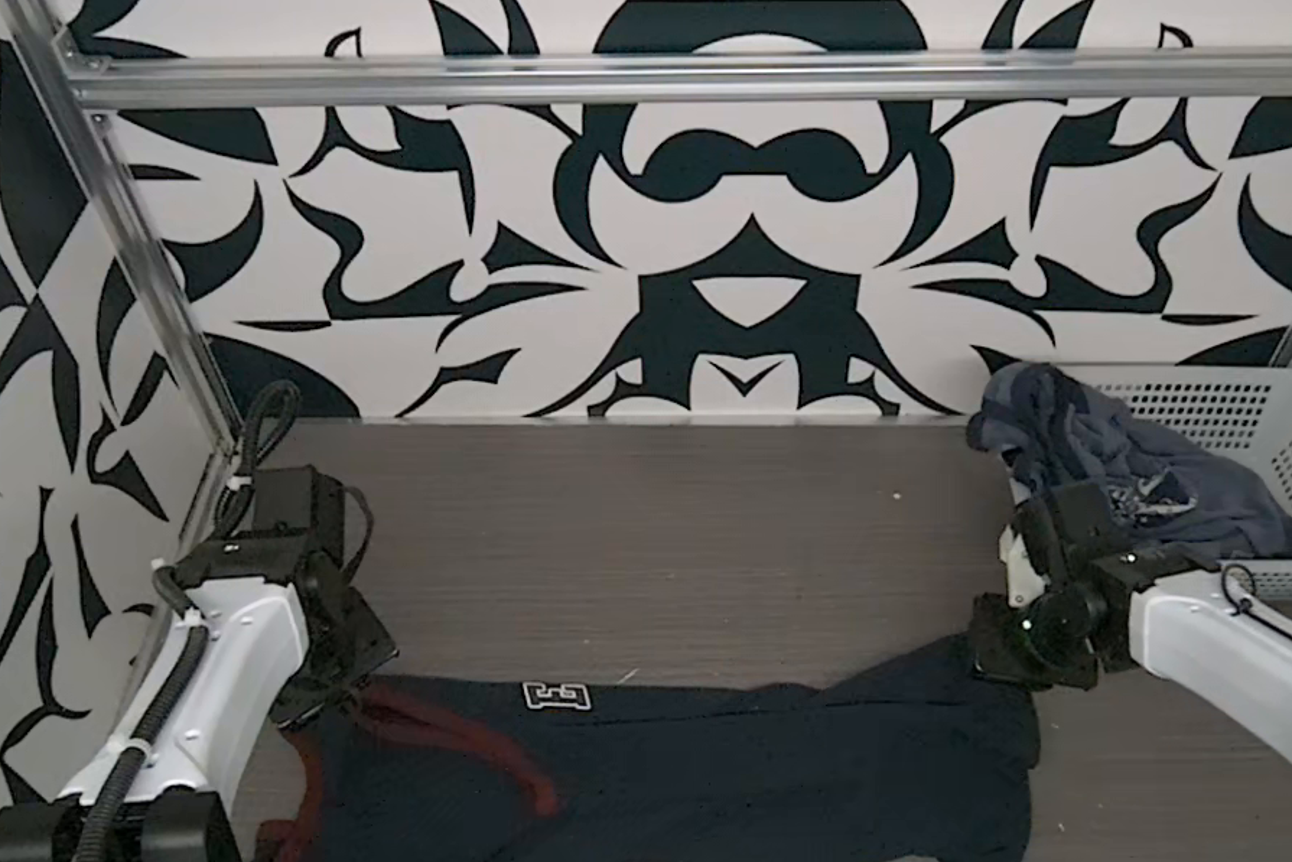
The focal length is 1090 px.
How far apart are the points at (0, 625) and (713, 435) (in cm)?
71.0
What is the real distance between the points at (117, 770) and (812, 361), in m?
0.90
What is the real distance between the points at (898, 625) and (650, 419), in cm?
41.1
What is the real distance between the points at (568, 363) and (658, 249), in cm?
18.1
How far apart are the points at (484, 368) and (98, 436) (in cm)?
39.1
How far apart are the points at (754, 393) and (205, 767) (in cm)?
86.0
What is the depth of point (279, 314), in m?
1.16
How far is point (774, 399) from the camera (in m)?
1.26
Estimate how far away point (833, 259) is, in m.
1.13
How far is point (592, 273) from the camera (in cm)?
113.4
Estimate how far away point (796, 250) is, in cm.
112.2
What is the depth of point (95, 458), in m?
1.03
